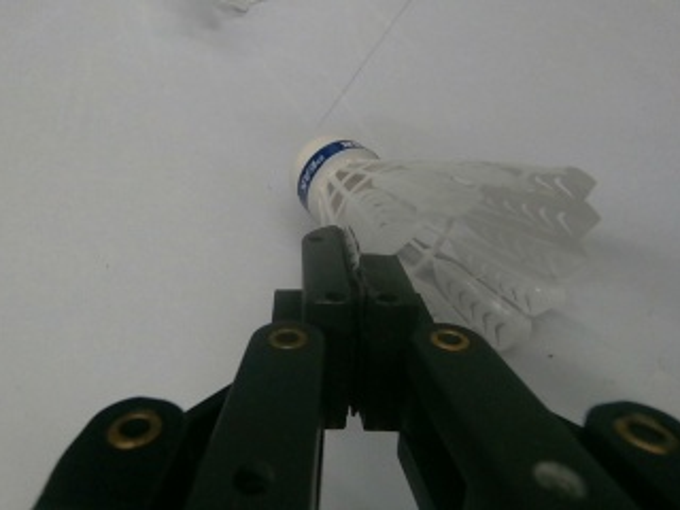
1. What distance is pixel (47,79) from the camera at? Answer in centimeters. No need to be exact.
22
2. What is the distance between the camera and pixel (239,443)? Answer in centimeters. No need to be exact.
5
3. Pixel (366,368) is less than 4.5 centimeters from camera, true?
No
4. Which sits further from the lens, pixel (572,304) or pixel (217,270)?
pixel (217,270)
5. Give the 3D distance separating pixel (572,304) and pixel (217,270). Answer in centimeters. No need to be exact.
11
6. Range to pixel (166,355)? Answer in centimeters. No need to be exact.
14
